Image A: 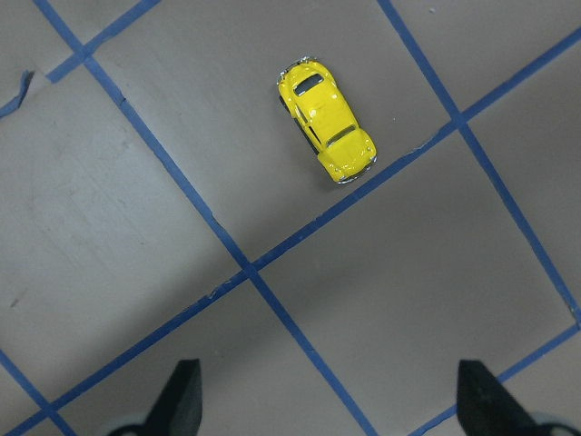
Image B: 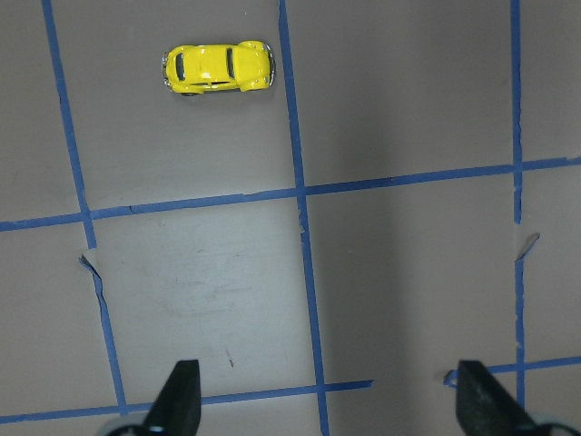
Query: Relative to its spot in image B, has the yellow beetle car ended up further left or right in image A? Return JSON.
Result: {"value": "right"}
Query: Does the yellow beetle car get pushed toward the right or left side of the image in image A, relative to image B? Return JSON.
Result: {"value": "right"}
